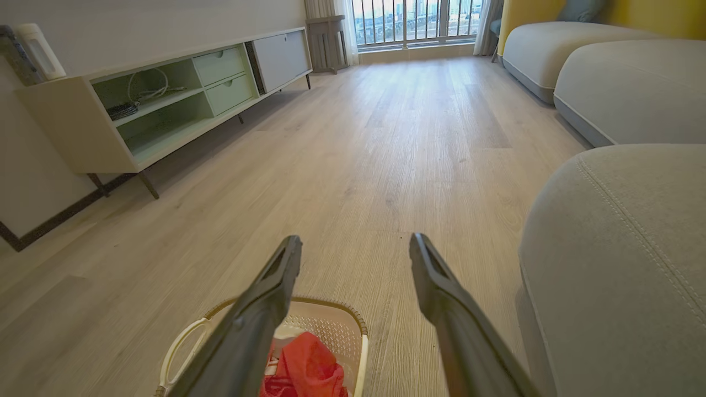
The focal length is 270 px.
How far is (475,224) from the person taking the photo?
838 mm

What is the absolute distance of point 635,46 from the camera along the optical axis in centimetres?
105.4

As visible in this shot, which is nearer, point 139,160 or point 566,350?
point 566,350

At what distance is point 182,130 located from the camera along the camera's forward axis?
4.531 ft

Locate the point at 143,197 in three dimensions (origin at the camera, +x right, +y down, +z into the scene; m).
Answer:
(-0.979, -0.014, 1.267)

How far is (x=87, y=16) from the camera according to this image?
1215 mm

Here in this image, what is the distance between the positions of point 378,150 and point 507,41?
1969mm

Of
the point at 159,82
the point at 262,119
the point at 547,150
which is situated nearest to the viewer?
the point at 547,150

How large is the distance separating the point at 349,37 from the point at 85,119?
11.118 ft

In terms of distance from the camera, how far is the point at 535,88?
5.540 ft

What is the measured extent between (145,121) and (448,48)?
11.424 feet

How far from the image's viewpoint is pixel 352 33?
3.646 meters

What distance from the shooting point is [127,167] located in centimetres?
106.8

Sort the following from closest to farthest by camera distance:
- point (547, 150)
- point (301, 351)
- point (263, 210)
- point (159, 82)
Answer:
point (301, 351) < point (263, 210) < point (547, 150) < point (159, 82)

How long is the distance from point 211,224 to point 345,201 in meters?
0.501

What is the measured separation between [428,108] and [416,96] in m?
0.365

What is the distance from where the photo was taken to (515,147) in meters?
1.230

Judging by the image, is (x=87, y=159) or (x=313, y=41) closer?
(x=87, y=159)

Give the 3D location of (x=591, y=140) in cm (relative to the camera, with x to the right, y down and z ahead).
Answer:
(97.1, -24.2, 109.1)

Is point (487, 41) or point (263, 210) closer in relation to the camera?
point (263, 210)

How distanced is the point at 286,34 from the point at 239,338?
2585mm

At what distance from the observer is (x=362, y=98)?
2.258 metres

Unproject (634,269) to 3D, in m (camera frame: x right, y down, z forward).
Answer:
(0.292, 0.071, 0.274)
